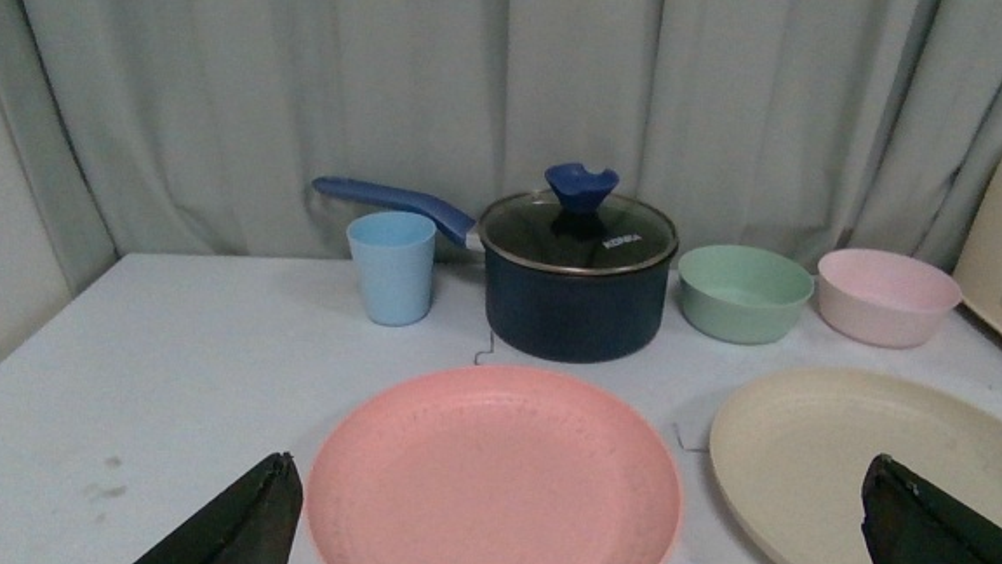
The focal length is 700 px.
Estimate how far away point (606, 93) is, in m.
0.604
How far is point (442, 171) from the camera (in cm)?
65.2
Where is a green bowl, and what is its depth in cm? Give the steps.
Location: (766, 286)
Endpoints: (681, 295), (811, 295)
Span in pixels = 811 - 681 = 130 px
Real span ≈ 11.1 cm
Depth = focal length * real span / span in pixels = 700 * 11.1 / 130 = 59.8 cm
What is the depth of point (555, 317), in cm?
55.7
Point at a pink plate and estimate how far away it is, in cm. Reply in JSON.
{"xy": [494, 505], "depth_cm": 44.2}
